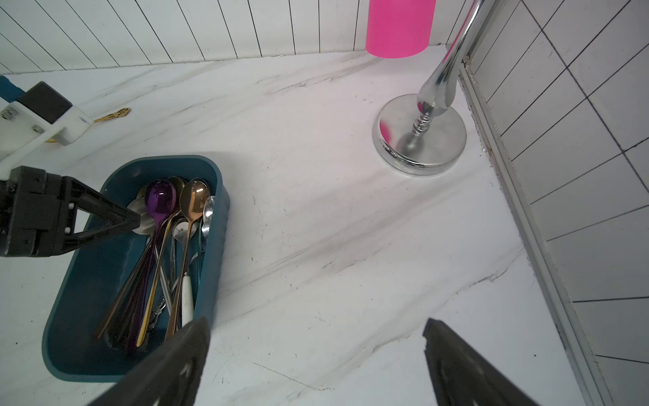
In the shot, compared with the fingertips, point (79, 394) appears lower.
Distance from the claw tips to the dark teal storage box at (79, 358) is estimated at 12.6 inches.
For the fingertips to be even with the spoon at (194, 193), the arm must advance 9.6 inches.
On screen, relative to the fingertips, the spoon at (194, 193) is higher.
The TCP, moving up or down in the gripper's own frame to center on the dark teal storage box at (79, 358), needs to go 6.6 inches down.
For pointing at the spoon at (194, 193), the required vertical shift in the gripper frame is down.
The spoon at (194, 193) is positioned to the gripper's left.
